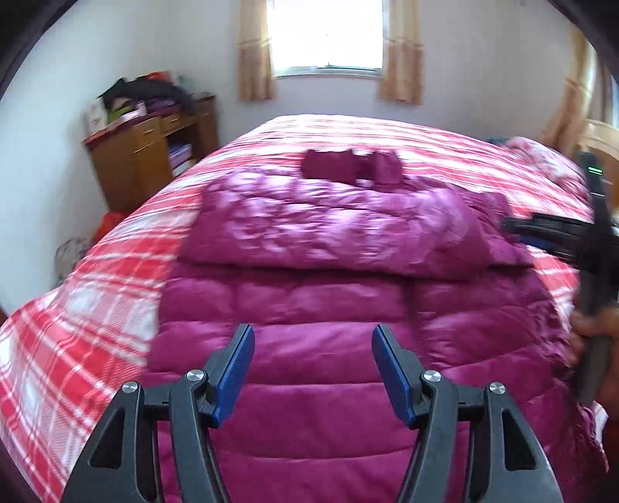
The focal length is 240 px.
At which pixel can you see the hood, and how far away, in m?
(348,166), 0.373 m

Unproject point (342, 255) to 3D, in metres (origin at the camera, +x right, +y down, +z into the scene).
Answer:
(0.027, -0.008, 0.212)

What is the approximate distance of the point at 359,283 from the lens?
20.7cm

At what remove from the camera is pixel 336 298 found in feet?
0.652

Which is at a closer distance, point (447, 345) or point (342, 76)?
point (447, 345)

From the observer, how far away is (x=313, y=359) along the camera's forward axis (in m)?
0.162

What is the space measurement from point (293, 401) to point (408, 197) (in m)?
0.267

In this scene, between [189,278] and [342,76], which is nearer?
[189,278]

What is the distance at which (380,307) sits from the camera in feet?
0.629

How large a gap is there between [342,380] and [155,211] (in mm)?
424

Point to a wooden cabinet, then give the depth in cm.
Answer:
[147,163], 115.5 cm

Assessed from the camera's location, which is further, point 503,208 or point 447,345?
point 503,208

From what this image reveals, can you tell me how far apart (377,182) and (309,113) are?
6.269ft

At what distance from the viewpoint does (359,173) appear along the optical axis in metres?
0.374

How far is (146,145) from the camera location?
1.099 m

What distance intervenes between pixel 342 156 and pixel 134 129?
57.27 inches

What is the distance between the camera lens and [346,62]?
151.2cm

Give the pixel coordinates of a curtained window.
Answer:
(329,35)

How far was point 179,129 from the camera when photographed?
138.0 cm

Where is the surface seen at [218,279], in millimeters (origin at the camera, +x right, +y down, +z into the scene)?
(-89, 14, 211)
